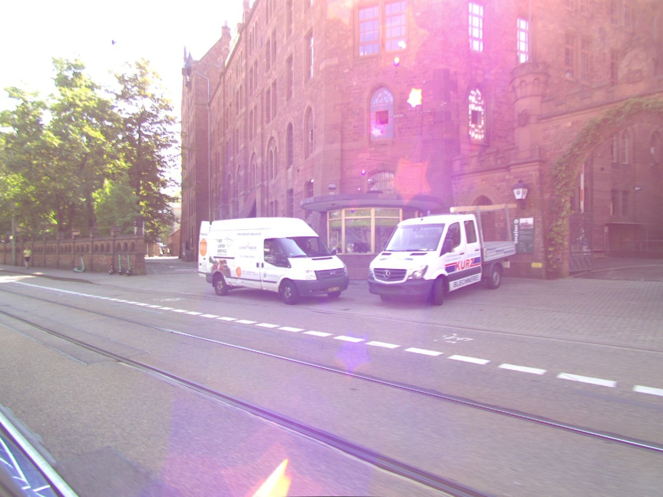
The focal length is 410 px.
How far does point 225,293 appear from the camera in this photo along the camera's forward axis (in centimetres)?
1405

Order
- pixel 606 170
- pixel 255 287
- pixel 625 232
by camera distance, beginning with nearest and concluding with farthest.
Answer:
pixel 255 287, pixel 606 170, pixel 625 232

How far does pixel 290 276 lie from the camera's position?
37.7 feet

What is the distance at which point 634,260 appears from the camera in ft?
64.8

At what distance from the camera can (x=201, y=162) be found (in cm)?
5267

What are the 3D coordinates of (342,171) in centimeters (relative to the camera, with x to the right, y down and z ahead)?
(49, -346, 1903)

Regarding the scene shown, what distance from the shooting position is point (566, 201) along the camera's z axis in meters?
13.8

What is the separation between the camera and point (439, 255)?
10.5 metres

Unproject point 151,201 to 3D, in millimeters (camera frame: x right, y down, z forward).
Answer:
(-17587, -4493, 40668)

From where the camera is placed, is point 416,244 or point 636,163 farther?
point 636,163

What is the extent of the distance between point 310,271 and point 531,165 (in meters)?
9.01

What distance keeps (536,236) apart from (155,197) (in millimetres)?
38116

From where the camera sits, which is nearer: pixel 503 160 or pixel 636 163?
pixel 503 160

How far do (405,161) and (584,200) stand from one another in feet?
23.6

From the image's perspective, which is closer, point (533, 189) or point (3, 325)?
point (3, 325)

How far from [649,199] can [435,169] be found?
16.0 meters

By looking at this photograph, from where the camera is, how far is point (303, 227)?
13.1 m

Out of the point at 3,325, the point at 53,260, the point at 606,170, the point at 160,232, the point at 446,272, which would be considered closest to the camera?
the point at 3,325

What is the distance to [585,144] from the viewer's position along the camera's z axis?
13416 millimetres

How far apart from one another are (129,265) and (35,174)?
45.7 feet

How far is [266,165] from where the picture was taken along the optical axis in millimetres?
29212

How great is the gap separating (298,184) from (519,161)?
38.4ft

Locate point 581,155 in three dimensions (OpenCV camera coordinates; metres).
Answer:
(8.24, -2.97, 13.51)
